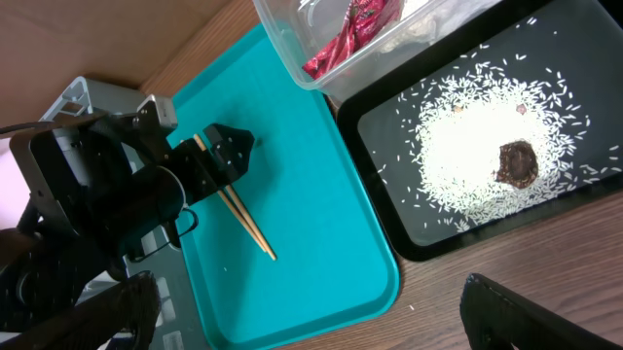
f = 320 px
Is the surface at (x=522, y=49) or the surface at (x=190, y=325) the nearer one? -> the surface at (x=522, y=49)
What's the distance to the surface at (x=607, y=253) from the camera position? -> approximately 266 millimeters
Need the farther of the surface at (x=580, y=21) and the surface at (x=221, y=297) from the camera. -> the surface at (x=221, y=297)
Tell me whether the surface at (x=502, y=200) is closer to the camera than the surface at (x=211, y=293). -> yes
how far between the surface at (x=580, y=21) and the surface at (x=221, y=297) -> approximately 522 millimeters
